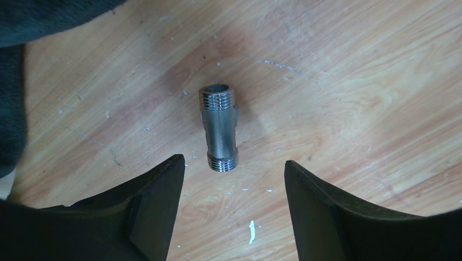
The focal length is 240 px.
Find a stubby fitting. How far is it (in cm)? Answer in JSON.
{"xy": [218, 107], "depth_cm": 12.7}
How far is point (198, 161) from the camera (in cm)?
18.2
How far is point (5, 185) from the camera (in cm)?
15.6
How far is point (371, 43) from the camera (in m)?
0.146
